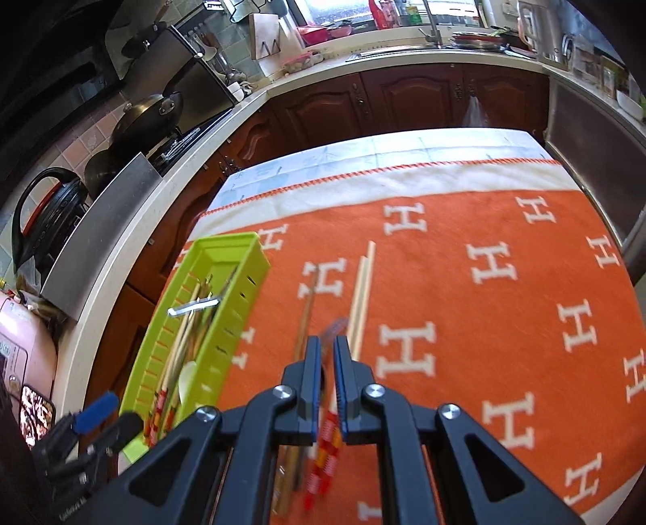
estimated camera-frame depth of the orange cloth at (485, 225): 222mm
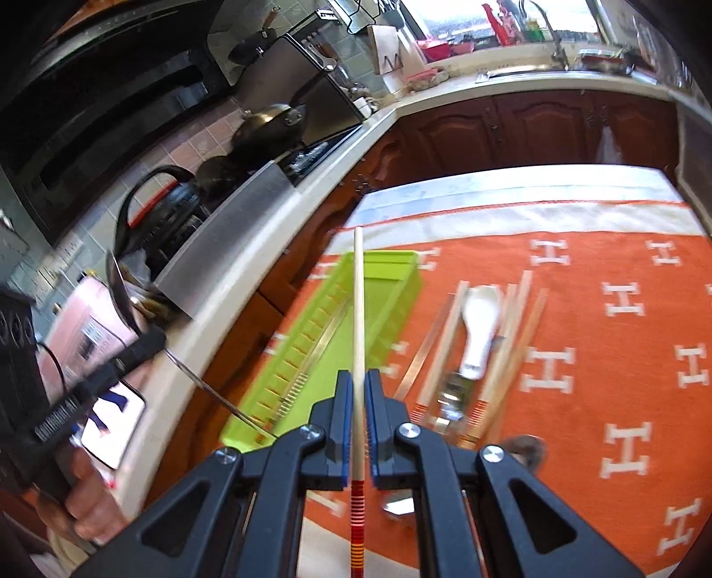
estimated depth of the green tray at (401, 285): 283mm
